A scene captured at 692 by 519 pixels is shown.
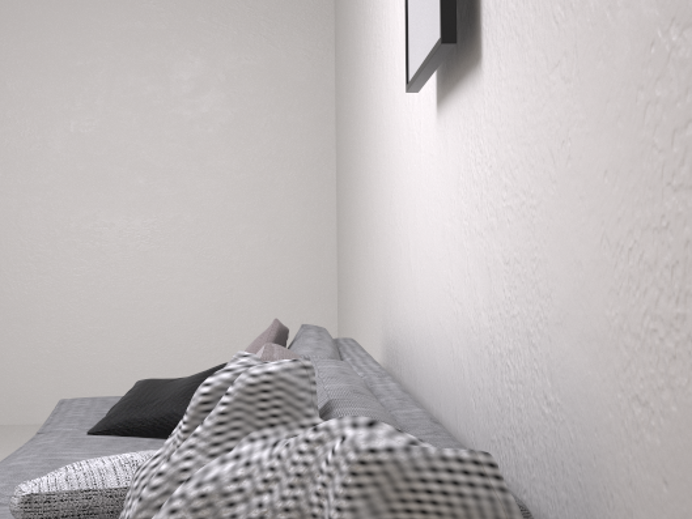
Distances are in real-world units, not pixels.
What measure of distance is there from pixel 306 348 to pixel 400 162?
69 centimetres

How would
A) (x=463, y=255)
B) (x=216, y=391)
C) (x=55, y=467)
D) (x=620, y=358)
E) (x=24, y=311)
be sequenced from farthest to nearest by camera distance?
(x=24, y=311) → (x=55, y=467) → (x=463, y=255) → (x=216, y=391) → (x=620, y=358)

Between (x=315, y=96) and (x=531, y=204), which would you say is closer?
(x=531, y=204)

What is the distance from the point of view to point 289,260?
7.43 metres

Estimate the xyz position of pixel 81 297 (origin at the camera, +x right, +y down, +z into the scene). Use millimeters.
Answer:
(-1678, 241, 7350)

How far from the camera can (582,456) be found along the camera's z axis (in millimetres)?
1366

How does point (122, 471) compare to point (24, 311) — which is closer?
point (122, 471)

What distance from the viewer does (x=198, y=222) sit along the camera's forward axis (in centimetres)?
739

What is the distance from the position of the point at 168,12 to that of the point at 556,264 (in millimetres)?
6279

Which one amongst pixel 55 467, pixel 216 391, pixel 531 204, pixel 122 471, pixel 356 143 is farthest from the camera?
pixel 356 143

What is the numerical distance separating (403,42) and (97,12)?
179 inches

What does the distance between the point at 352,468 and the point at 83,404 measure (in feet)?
9.74

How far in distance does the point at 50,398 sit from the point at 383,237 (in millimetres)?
4010

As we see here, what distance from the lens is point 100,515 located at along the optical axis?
1910mm

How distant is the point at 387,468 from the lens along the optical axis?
1.20m

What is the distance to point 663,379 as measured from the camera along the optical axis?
1071 millimetres

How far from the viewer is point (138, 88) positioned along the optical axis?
7.38 meters

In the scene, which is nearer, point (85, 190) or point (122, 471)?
point (122, 471)

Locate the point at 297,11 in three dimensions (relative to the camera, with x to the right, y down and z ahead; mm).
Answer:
(-312, -1597, 7441)

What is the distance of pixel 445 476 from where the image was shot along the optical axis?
121 cm

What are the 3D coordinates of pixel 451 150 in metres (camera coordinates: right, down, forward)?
(0.22, -0.22, 2.38)

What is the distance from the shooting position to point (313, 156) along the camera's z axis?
7.44 m

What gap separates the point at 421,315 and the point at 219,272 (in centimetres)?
458
